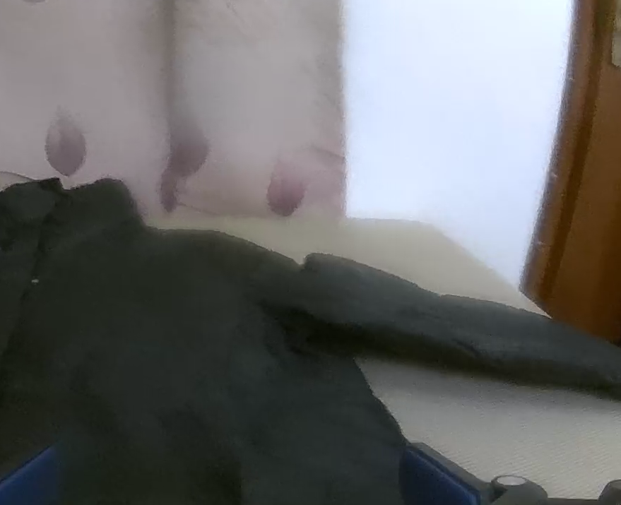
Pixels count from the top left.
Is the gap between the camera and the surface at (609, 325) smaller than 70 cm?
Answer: no
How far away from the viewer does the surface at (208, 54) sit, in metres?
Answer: 0.570 m
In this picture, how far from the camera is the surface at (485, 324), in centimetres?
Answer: 42.1 cm
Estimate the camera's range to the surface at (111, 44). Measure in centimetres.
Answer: 56.7 cm
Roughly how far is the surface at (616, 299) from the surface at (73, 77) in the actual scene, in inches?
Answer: 45.8 in
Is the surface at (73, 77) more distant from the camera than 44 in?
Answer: no
